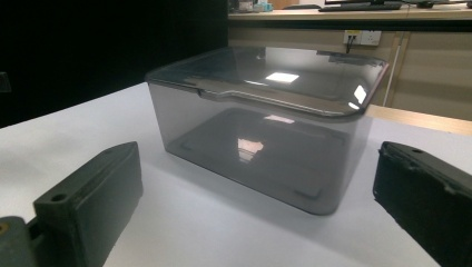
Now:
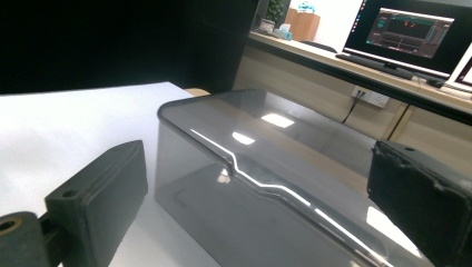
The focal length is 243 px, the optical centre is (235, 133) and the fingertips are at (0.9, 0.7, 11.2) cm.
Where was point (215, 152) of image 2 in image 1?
[188, 86]
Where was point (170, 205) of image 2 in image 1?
[179, 151]
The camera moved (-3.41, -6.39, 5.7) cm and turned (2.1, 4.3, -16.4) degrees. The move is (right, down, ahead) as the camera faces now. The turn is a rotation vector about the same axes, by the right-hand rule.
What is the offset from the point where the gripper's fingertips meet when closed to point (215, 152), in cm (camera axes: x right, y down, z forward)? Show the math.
In image 1: (188, 86)
Lens distortion: small
Without the rotation = (188, 86) rotated by (-2.1, -4.3, 16.4) degrees = (184, 80)
Shift in y = 80 - 152 = -72 px
Pixels from centre = 80 - 133 = -53 px
Depth = (focal length * move down - pixels from centre * move ahead) / shift = (243 * (-6.39) - (-53) * 5.7) / (-72) = (-1552.77 - (-302.1)) / (-72) = -1250.67 / (-72) = 17.4 cm
Right of the camera = (x - centre x) * depth / focal length = (215 - 235) * 17.4 / 243 = -1.4 cm
Down from the camera = (y - centre y) * depth / focal length = (152 - 133) * 17.4 / 243 = 1.4 cm
From the fingertips = (right, down, depth) - fingertips = (-1.4, 1.4, 17.4) - (0.9, 0.7, 11.2) = (-2.3, 0.7, 6.2) cm
Between the fingers? no
